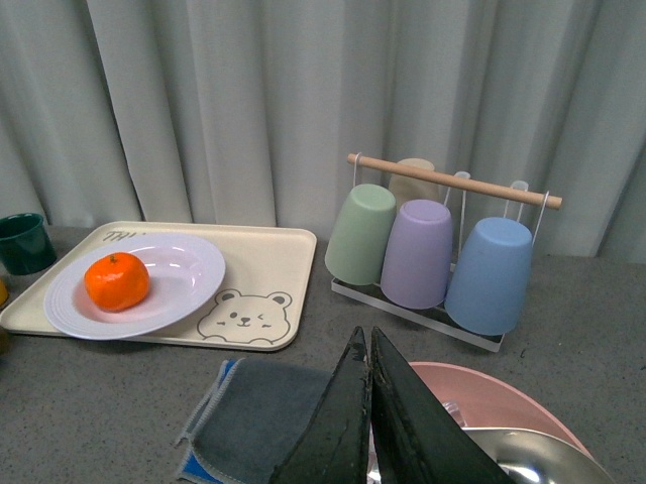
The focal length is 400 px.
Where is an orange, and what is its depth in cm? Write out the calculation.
Pixel: (117, 279)
Opposite edges: (105, 257), (130, 307)
Apparent size = sqrt((130 - 105)^2 + (307 - 257)^2) = 56 px
Physical size ≈ 7.1 cm
Depth = focal length * physical size / apparent size = 400 * 7.1 / 56 = 50.7 cm
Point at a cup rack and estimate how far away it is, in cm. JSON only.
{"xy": [434, 318], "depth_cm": 49.3}
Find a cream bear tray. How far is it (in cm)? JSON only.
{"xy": [267, 259], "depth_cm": 63.1}
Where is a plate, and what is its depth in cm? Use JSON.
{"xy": [185, 264], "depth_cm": 60.6}
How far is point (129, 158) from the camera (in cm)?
62.6
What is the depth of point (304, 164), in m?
0.62
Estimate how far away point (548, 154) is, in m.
0.60
